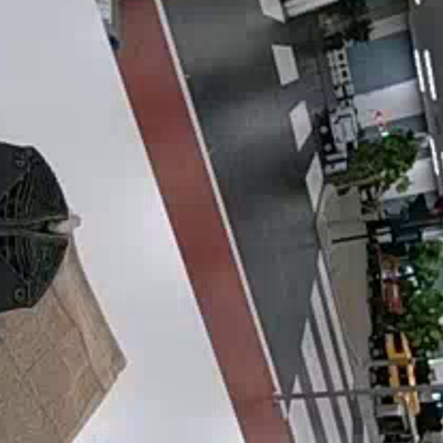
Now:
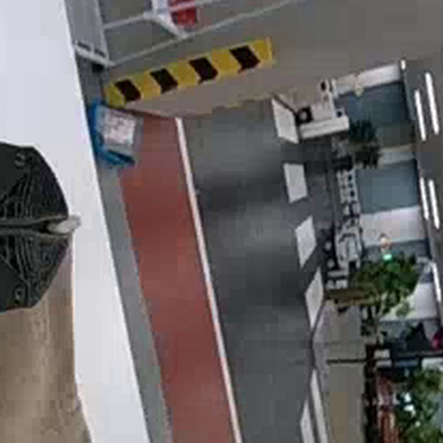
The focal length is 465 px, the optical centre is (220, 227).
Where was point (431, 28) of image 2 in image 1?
out of view
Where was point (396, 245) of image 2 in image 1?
[393, 122]
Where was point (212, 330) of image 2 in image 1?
[220, 218]
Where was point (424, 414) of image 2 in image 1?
[426, 282]
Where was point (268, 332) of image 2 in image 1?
[273, 218]
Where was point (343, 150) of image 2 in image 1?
[332, 28]
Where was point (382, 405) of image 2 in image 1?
[385, 278]
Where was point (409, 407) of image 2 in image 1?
[411, 278]
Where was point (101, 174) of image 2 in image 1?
hidden
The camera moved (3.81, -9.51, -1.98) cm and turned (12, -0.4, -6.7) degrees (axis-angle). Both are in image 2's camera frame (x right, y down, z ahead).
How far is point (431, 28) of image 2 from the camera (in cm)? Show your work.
Same point in image 1: out of view, so can't triangulate
Depth ≈ 192.8 cm
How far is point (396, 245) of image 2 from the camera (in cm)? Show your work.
Same point in image 1: (393, 122)
Lens distortion: small
Corrected for the turn = (393, 122) rotated by (-12, 0.4, 6.7) degrees = (398, 241)
Parallax in y = 241 - 245 = -4 px, too small to triangulate
Depth ≈ 1243.8 cm
